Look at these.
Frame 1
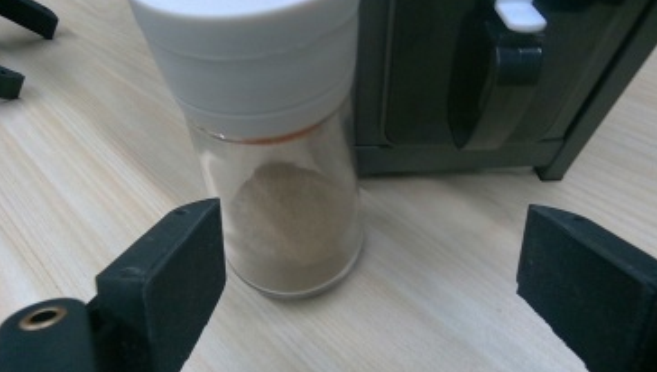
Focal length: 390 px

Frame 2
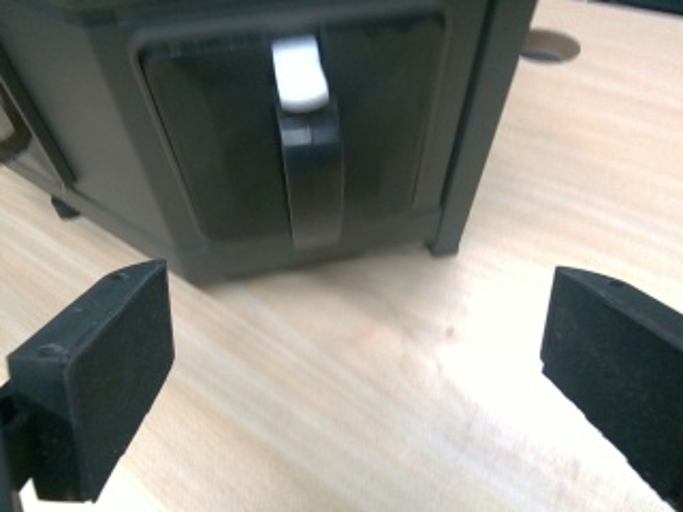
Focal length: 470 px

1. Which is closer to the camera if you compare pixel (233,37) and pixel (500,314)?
pixel (233,37)
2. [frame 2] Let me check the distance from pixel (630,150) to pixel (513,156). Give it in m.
0.061 metres
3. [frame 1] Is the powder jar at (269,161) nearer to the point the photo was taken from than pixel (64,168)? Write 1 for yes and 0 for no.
1
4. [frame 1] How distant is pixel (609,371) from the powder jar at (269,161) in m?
0.097 metres
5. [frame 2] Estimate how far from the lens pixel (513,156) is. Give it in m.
0.249 metres
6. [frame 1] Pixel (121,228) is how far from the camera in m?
0.200 metres
